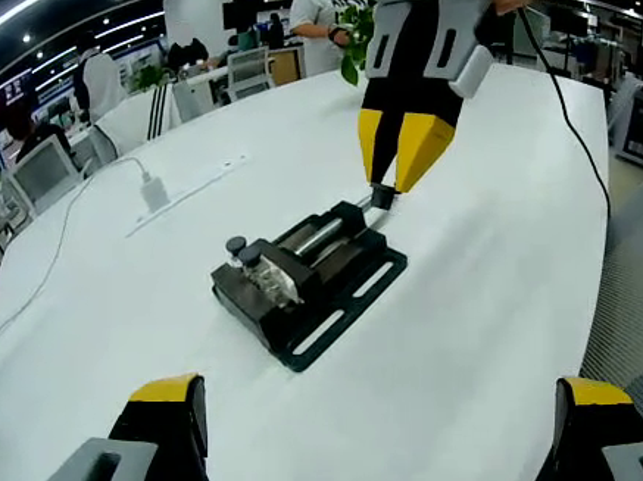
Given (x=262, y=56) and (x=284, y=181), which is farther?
(x=262, y=56)

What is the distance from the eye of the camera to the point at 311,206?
405 millimetres

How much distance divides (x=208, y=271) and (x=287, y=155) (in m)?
0.298

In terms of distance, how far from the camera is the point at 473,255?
0.937 ft

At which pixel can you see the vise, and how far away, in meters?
(308,277), 0.239 meters

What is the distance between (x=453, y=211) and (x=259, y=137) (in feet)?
1.606

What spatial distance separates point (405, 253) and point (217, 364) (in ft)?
0.681

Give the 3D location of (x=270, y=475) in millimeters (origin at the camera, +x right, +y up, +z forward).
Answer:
(-42, -154, 163)

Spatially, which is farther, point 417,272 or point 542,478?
point 417,272

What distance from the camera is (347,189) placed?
1.393ft

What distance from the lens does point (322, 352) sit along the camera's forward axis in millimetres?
234

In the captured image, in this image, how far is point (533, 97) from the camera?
77.6 centimetres

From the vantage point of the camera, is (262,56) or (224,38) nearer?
(262,56)

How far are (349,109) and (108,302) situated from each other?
685mm

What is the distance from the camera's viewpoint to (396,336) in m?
0.234

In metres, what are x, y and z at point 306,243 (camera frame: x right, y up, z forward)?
(-0.013, -0.002, 0.281)

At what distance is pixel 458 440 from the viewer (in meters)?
0.158

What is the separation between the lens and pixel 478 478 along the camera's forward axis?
0.133m
